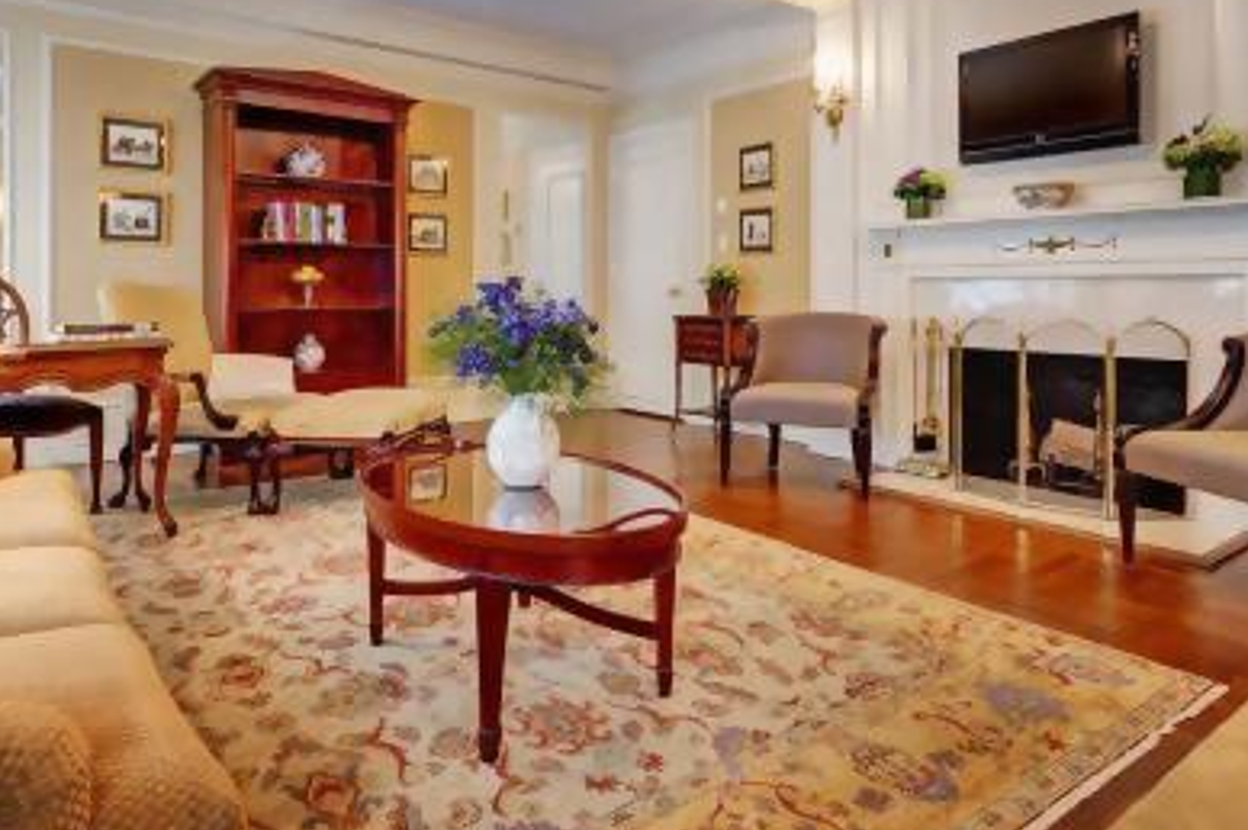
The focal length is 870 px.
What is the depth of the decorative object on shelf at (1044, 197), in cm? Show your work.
Edges: (1013, 196), (1076, 193)
Real size ≈ 27.5 cm
Apparent size = sqrt((1076 - 1013)^2 + (196 - 193)^2) = 63 px
Distance from the camera = focal length * real size / apparent size = 870 * 27.5 / 63 = 379.8 cm
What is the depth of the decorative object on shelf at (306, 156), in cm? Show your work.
Edges: (281, 159), (325, 159)
Real size ≈ 26.4 cm
Apparent size = 325 - 281 = 44 px
Distance from the camera = focal length * real size / apparent size = 870 * 26.4 / 44 = 522.0 cm
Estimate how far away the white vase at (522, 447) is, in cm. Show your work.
Edges: (523, 394), (522, 489)
Real size ≈ 24.1 cm
Apparent size = sqrt((523 - 522)^2 + (489 - 394)^2) = 95 px
Distance from the camera = focal length * real size / apparent size = 870 * 24.1 / 95 = 220.7 cm
